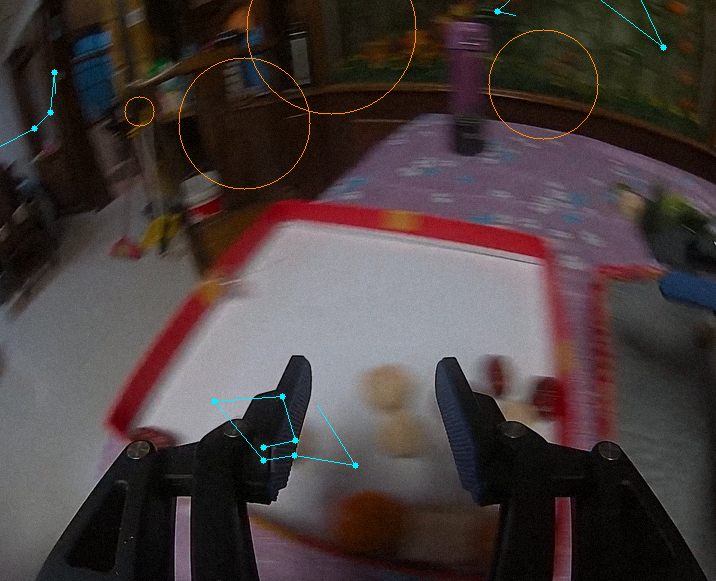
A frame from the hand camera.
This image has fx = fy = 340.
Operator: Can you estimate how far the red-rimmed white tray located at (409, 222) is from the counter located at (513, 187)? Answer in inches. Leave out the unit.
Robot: 8.1
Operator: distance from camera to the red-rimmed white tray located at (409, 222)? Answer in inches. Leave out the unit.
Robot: 11.7
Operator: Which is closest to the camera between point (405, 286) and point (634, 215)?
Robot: point (405, 286)
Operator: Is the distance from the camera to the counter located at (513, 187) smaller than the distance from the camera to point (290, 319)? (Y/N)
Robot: N
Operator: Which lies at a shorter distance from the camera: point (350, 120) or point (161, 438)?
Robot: point (161, 438)
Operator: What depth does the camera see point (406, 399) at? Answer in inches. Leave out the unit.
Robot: 7.1
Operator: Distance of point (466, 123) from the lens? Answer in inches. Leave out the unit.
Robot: 18.1
